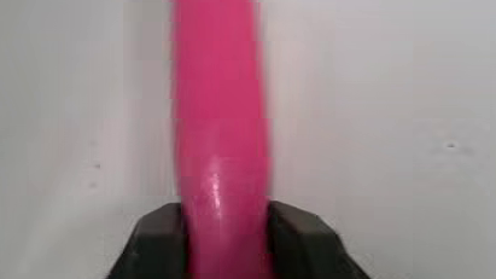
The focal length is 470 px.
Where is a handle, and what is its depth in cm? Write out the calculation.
Position in the image: (217, 128)
Edges: (174, 127), (269, 123)
Size in pixels = sqrt((269 - 174)^2 + (127 - 123)^2) = 95 px
True size: about 2.0 cm
Depth = focal length * true size / size in pixels = 470 * 2.0 / 95 = 9.9 cm
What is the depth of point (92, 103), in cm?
11.4
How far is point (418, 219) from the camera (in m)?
0.101
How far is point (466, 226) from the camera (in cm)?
10.1
